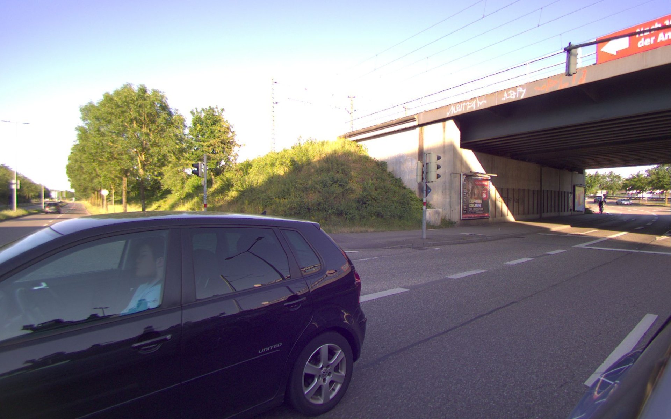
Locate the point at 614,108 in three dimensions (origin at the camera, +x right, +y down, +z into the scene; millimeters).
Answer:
(12594, -4171, 15436)

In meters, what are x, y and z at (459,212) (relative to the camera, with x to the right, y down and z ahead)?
(7.70, 0.40, 20.75)

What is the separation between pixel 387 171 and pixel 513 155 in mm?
11857

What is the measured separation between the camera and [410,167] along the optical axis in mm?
23096

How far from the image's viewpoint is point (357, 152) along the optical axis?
85.4ft

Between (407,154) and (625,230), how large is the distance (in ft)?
41.5

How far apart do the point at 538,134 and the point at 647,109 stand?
558 centimetres

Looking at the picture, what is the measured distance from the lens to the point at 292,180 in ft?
73.9

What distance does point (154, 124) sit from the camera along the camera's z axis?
2206cm

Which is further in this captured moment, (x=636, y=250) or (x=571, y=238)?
(x=571, y=238)

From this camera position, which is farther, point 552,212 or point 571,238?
point 552,212

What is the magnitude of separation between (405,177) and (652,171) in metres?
81.3

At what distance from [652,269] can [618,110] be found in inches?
399

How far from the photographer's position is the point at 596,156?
97.8 ft

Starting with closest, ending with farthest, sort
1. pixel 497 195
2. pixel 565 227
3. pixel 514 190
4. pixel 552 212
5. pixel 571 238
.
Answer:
pixel 571 238 < pixel 565 227 < pixel 497 195 < pixel 514 190 < pixel 552 212

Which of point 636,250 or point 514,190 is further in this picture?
point 514,190

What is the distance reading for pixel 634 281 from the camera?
22.5 feet

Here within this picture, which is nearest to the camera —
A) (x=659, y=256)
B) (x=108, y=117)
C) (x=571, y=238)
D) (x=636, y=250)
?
(x=659, y=256)

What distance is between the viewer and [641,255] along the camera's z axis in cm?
1022

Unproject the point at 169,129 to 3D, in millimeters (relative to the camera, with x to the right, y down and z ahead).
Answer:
(-9462, -4289, 20352)

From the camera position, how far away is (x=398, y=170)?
2398cm

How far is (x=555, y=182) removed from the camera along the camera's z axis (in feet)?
106

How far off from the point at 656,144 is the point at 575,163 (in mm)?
12780
